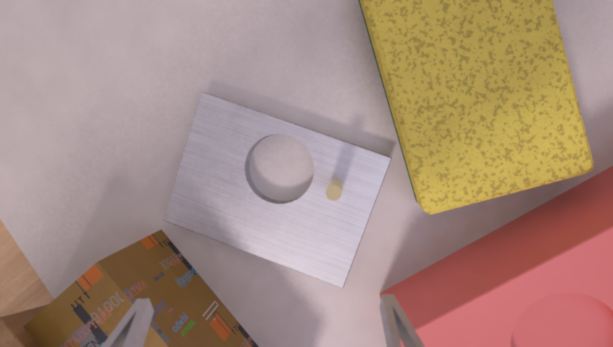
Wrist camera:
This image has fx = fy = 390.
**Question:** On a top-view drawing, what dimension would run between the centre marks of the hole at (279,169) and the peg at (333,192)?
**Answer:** About 31mm

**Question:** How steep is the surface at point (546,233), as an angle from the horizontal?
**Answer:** About 90 deg

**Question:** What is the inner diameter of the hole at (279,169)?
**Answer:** About 36mm

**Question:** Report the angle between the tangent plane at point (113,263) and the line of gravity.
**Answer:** About 0 deg

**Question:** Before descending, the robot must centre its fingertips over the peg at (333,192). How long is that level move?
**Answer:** About 29mm

